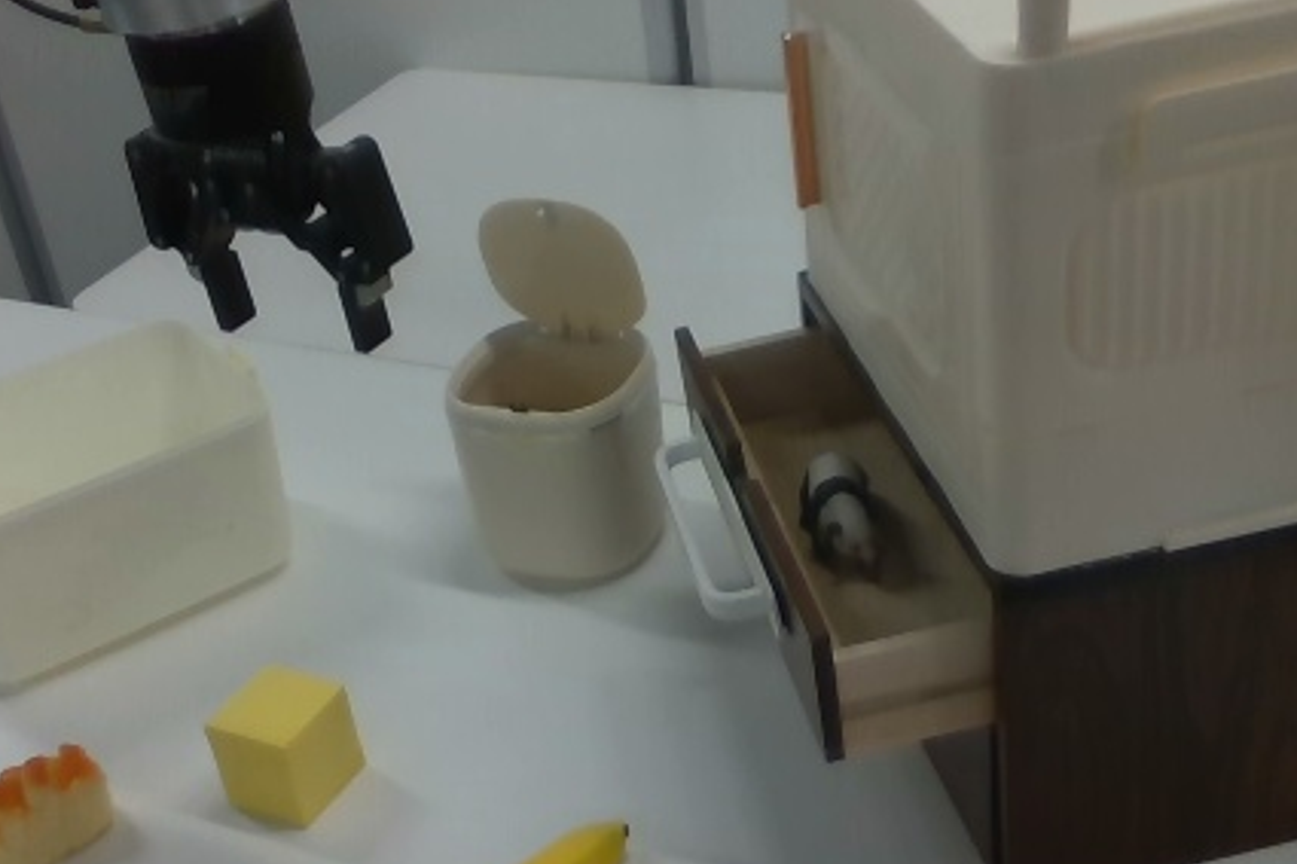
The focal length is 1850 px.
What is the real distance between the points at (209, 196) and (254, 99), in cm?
6.8
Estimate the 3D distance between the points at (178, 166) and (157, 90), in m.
0.08
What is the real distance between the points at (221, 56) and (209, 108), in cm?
2.4
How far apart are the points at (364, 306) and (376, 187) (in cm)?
6.0
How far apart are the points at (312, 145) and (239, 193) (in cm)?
4.7
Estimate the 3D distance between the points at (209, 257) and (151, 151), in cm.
5.9
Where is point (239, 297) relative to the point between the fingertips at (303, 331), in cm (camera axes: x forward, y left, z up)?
1.9, 3.6, 1.9
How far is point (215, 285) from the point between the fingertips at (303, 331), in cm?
5.1
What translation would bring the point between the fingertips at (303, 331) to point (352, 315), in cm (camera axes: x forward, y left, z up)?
-4.4, -3.1, 0.3
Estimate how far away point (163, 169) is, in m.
0.90
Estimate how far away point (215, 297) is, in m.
0.93
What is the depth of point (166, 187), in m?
0.91
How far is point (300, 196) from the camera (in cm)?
85.6
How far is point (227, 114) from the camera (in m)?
0.82
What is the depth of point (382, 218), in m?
0.86
